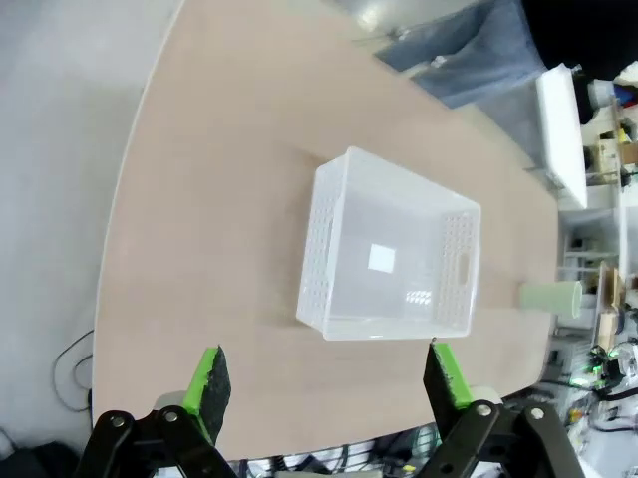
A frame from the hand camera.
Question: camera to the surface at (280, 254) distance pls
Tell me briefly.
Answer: It's 42.2 cm away.

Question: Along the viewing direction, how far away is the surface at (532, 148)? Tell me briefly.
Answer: It's about 201.6 cm away.

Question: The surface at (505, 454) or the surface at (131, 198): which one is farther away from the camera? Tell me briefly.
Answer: The surface at (131, 198) sits farther back.

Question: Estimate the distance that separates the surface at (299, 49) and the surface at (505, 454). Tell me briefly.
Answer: I'd say 48.5 cm.

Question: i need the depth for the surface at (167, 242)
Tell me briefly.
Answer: Somewhere near 34.7 cm.

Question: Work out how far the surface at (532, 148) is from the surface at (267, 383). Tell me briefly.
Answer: Roughly 230.8 cm in a straight line.

